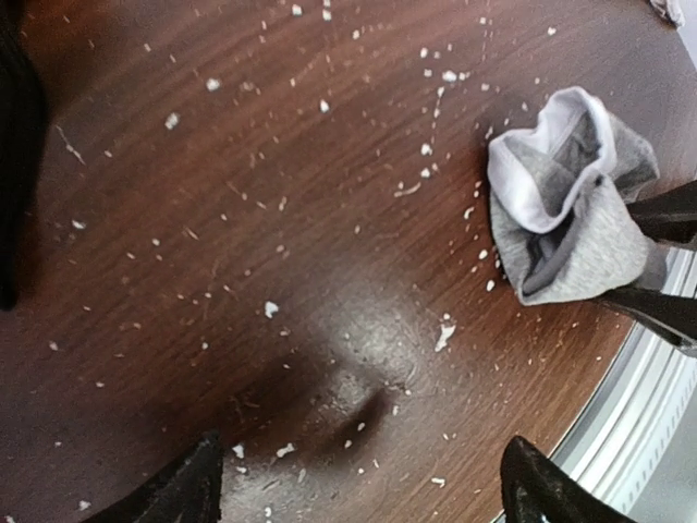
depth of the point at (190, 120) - 10 cm.
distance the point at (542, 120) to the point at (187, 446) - 18 cm.
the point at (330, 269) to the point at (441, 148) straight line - 7 cm.
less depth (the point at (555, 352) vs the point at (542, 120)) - The point at (542, 120).
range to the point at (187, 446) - 10 cm.
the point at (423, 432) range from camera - 13 cm.
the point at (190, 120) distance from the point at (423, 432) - 14 cm.
